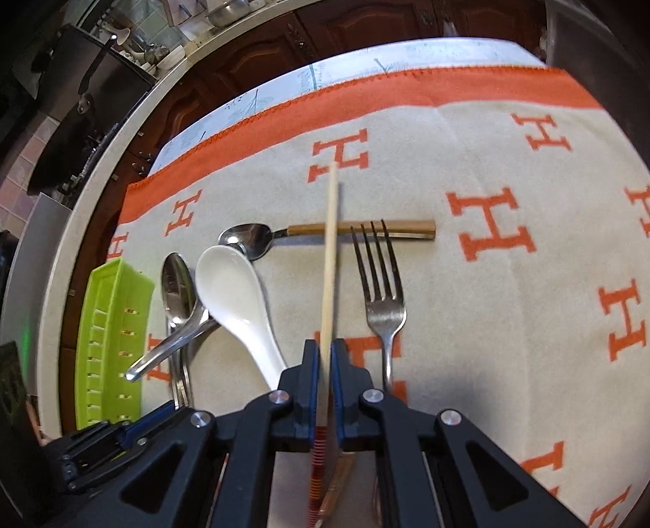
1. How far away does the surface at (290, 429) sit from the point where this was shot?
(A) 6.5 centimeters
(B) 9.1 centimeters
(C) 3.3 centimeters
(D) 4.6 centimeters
A
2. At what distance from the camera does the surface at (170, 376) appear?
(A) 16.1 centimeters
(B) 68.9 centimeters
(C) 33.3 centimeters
A
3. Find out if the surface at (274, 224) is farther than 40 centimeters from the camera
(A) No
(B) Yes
A
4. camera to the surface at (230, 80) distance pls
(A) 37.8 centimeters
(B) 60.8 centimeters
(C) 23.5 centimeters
B
